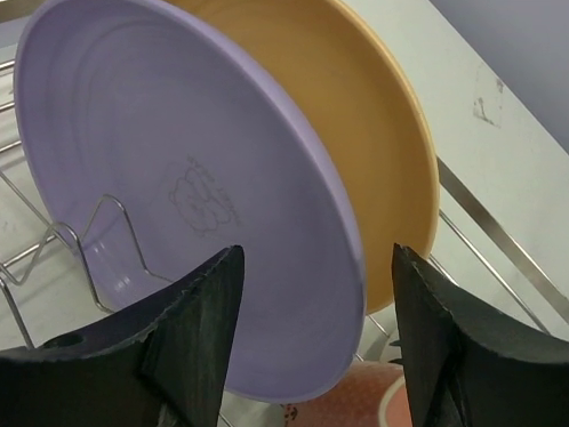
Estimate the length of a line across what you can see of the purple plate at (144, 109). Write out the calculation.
Actual size: about 17.4 cm
Edge pixels: (31, 20), (359, 339)
Apparent size = sqrt((359 - 31)^2 + (339 - 20)^2) = 458 px
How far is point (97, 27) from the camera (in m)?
0.17
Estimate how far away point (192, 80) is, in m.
0.16
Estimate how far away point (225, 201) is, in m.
0.20
